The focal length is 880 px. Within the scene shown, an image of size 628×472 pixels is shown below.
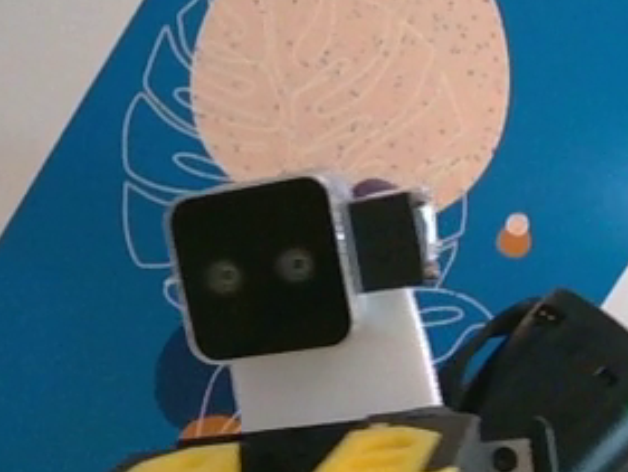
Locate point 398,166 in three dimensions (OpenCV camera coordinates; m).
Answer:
(0.064, -0.051, 0.675)

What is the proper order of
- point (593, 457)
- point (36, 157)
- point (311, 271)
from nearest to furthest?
point (311, 271) → point (593, 457) → point (36, 157)

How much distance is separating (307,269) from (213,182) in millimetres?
473

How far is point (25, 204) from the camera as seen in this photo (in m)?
0.666

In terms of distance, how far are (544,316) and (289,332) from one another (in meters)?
0.100

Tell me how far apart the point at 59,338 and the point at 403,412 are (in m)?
0.517

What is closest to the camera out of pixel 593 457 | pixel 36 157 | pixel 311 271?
pixel 311 271

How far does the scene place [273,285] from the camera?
20.8 centimetres

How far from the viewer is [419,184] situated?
0.676m

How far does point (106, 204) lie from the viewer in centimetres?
66.8

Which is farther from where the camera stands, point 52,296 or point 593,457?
point 52,296

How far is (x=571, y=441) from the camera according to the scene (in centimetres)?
25.3

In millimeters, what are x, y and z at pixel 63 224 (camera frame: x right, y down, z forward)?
(-192, -8, 668)

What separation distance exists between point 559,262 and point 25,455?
0.441 metres

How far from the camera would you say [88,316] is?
670 mm

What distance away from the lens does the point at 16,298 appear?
0.668m

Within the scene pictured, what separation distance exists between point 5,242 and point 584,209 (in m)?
0.443

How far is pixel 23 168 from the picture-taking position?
666 millimetres

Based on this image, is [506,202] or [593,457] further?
[506,202]

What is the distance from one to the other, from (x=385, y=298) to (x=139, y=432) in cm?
50.5

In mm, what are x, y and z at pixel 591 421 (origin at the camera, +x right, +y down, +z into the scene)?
(80, 54, 253)

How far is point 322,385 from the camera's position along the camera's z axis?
0.705 feet

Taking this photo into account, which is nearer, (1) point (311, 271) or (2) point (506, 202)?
(1) point (311, 271)
